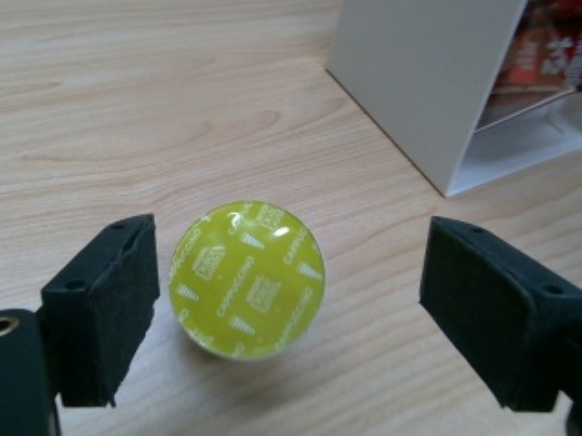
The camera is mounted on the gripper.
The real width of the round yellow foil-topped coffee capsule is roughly 5.0 cm.
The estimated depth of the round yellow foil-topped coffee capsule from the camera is 12.3 cm.
